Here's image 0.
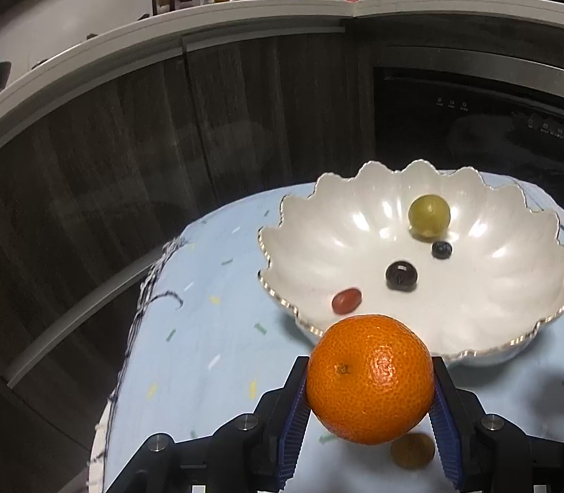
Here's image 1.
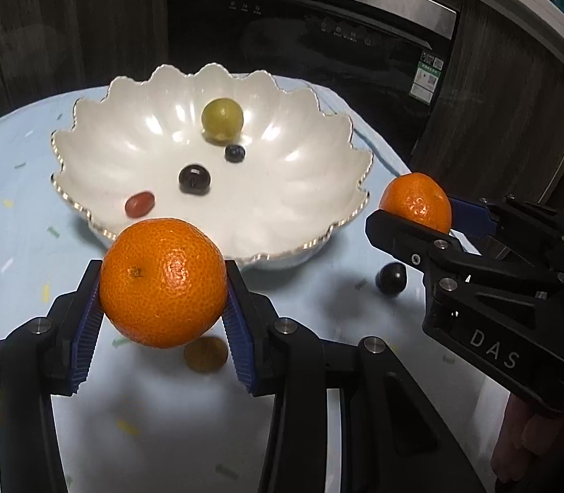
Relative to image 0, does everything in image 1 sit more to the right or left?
left
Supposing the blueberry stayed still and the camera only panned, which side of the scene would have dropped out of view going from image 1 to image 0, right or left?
right
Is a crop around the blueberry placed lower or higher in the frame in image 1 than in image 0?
higher
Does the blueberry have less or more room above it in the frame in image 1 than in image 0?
less
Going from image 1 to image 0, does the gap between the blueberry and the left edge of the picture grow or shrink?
grow
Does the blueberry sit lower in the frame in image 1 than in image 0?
no
